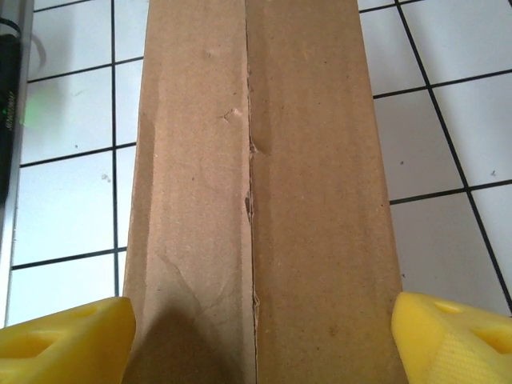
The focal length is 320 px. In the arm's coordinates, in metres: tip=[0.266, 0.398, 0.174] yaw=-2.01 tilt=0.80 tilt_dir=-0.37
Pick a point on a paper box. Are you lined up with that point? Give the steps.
Paper box: pixel (264, 184)
Spot straight below the gripper: (263, 311)
Error right in the image ≈ 0.001 m
Error up in the image ≈ 0.042 m
Image right, in the arm's axes = (cos(yaw), sin(yaw)) = (cos(-2.01), sin(-2.01)) = (-0.425, -0.905)
Image up, in the arm's axes = (-sin(yaw), cos(yaw)) = (0.905, -0.425)
Move = error right × image right + error up × image up = 0.001 × (-0.425, -0.905) + 0.042 × (0.905, -0.425) = (0.038, -0.019) m
Target = tip + move = (0.266, 0.398) + (0.038, -0.019) = (0.304, 0.379) m
Length of the move = √(0.038² + (-0.019)²) = 0.042 m
Lined up (within 0.02 m)? 0.042 ≥ 0.02, so no
